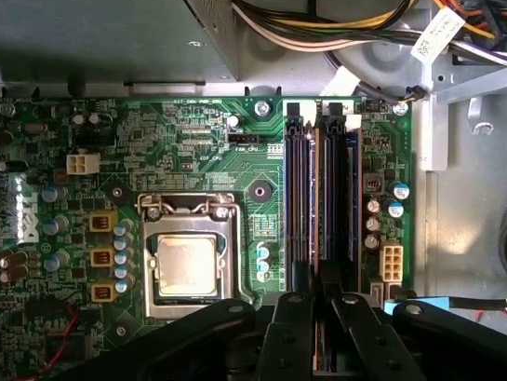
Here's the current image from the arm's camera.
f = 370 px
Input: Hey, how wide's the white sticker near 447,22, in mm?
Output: 12mm
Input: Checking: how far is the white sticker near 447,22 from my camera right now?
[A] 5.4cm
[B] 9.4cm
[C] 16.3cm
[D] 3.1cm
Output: [C]
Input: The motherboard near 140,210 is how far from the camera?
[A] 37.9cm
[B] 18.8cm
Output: [B]
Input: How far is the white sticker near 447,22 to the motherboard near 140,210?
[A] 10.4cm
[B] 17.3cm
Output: [B]
